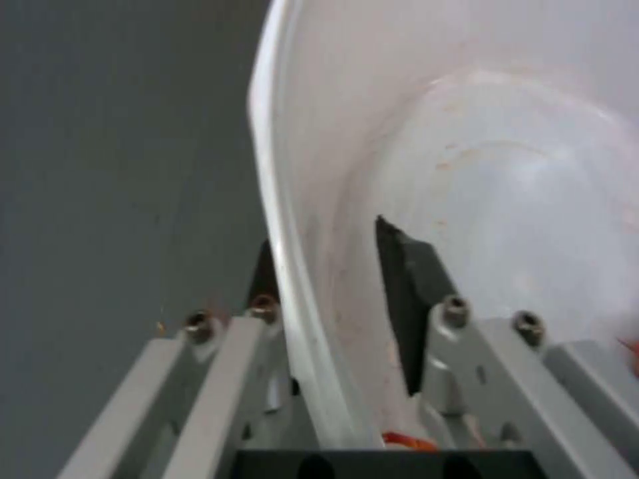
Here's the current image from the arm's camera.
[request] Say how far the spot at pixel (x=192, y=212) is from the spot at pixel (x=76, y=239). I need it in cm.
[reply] 4.8
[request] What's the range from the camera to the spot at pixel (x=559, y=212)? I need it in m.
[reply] 0.152
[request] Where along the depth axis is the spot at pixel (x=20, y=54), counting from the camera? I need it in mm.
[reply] 154
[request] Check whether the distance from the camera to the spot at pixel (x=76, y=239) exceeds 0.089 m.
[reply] Yes.
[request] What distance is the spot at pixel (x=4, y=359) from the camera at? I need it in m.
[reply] 0.123
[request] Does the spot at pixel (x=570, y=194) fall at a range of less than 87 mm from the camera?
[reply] No.
